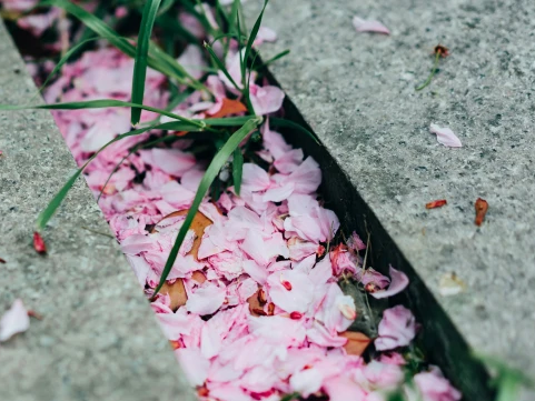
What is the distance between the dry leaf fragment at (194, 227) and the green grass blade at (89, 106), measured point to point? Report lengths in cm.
5.5 cm.
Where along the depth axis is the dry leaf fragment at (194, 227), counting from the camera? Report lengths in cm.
32.5 cm.
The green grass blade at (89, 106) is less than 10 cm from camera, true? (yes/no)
No.
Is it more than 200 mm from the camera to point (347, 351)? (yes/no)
Yes.
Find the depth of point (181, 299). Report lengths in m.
0.311 m.
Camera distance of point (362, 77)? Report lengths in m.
0.334 m.
